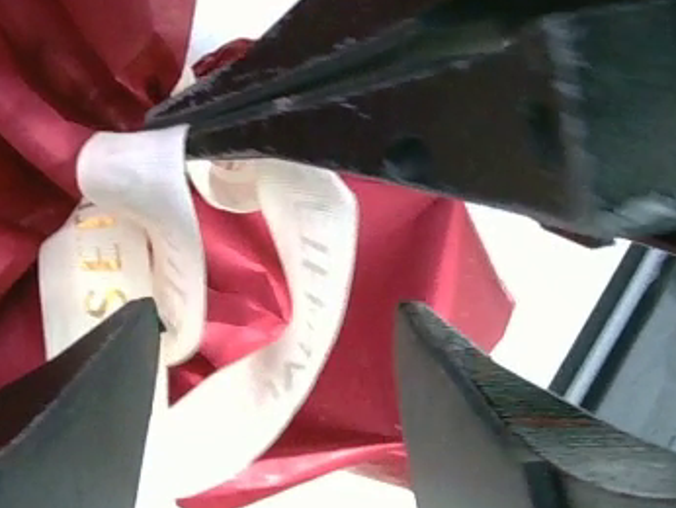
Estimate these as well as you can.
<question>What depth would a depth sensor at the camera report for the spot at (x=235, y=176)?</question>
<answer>18.0cm, roughly.</answer>
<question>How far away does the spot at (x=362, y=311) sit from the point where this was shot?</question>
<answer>Close to 25.2cm.</answer>
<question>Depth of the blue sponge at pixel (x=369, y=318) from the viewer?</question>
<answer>No blue sponge in view, so I can't say.</answer>
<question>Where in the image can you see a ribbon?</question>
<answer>(x=124, y=237)</answer>
